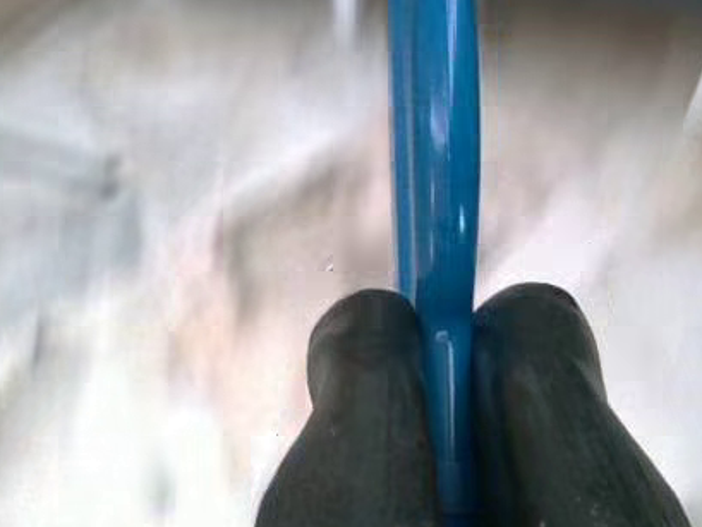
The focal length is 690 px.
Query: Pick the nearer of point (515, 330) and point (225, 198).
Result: Point (515, 330).
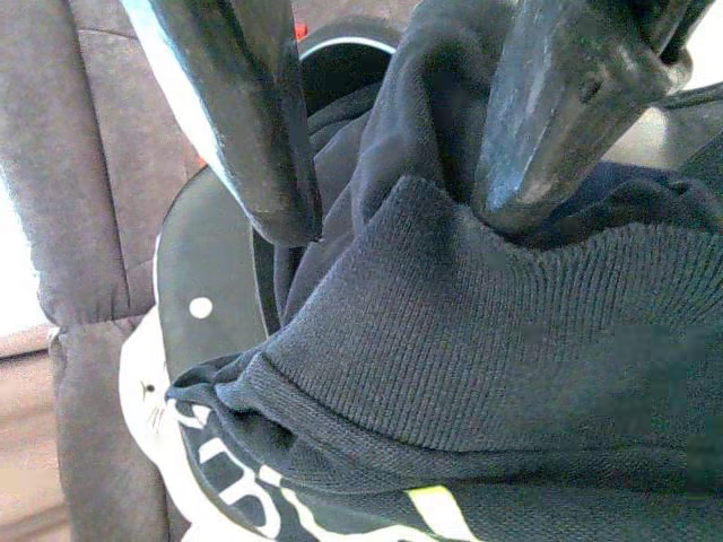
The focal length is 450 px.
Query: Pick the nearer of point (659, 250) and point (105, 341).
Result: Point (659, 250).
